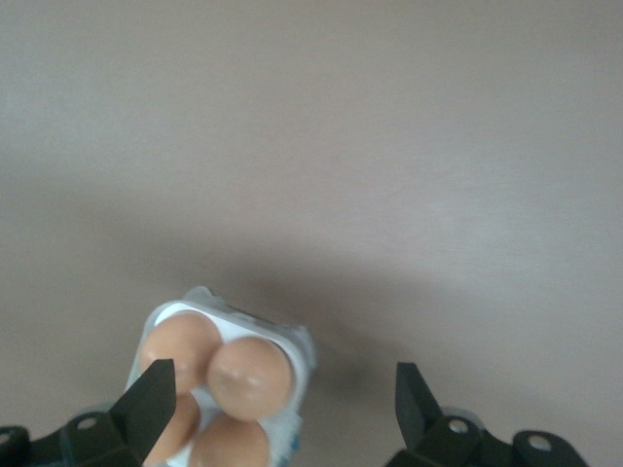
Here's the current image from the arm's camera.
Prompt: Between the smooth tan eggs located at [248, 375] and the point at [375, 25], which is at greater depth?
Response: The point at [375, 25]

Prompt: Say how far the point at [107, 91] is from the smooth tan eggs located at [248, 375]. Measure in m.
Response: 0.230 m

Prompt: Depth reading at the point at [107, 91]? Measure in m.
Response: 0.276 m

Prompt: Estimate how far the point at [120, 257] lies from the point at [166, 441] in the physical scene. Measure in m.
Response: 0.132 m

